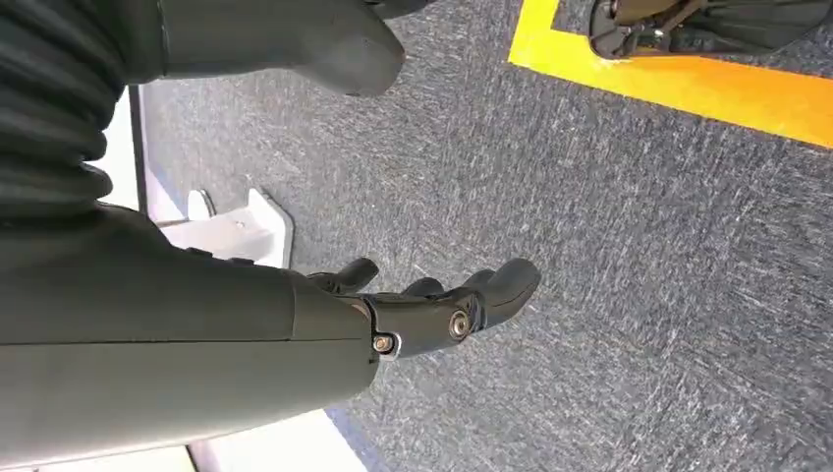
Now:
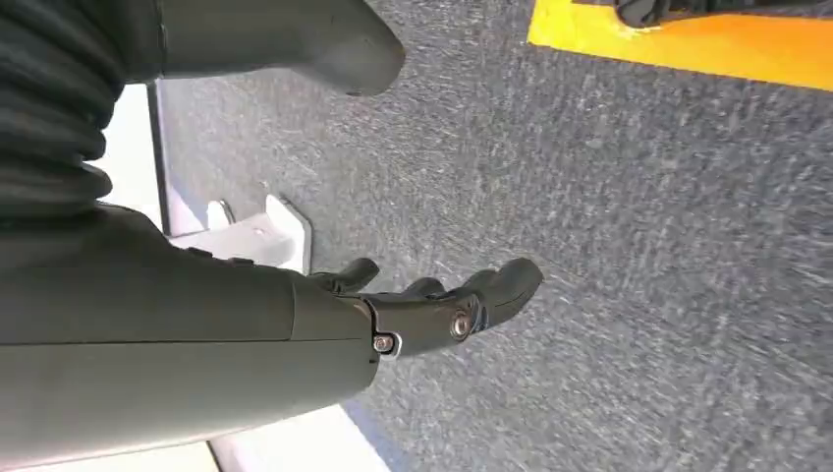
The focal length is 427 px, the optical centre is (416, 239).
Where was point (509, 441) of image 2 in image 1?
[476, 438]
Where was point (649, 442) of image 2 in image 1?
[604, 444]
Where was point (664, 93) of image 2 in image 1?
[630, 122]
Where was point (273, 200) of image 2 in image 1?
[255, 194]
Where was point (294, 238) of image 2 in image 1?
[275, 233]
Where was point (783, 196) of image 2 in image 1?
[729, 225]
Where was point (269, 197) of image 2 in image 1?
[252, 191]
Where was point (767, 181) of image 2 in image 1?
[716, 211]
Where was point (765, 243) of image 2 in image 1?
[712, 267]
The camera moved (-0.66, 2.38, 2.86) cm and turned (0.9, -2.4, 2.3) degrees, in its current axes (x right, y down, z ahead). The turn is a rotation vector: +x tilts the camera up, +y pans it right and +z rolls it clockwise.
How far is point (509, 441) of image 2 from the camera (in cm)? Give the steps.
In image 1: (476, 438)
Lens distortion: small
Corrected for the turn = (476, 438) rotated by (-0.9, 2.4, -2.3) degrees = (503, 445)
Shift in x = 503 - 509 = -6 px, too small to triangulate
Depth by eye ≈ 87.4 cm
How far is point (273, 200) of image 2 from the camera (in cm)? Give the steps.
In image 1: (255, 194)
Lens distortion: small
Corrected for the turn = (255, 194) rotated by (-0.9, 2.4, -2.3) degrees = (274, 207)
Shift in y = 207 - 200 = 7 px, too small to triangulate
Depth by eye ≈ 144.1 cm
